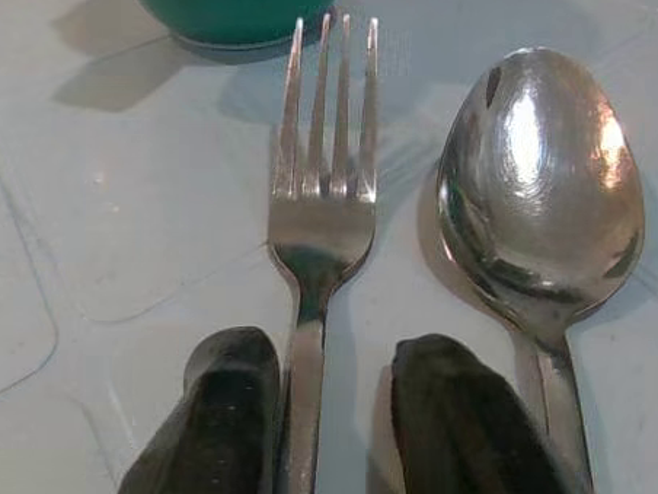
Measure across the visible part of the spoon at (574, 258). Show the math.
True size ~ 3.4 cm
Edge pixels: (487, 302), (643, 224)
Size in the image = sqrt((643 - 487)**2 + (302 - 224)**2) = 174 px
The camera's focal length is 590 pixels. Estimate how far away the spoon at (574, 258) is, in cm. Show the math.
Distance from the camera = focal length * true size / size in the image = 590 * 3.4 / 174 = 11.5 cm
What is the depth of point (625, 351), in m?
0.109
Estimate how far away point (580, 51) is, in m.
0.183
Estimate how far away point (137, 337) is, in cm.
11.8
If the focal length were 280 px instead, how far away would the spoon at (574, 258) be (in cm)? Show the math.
Distance from the camera = focal length * true size / size in the image = 280 * 3.4 / 174 = 5.5 cm
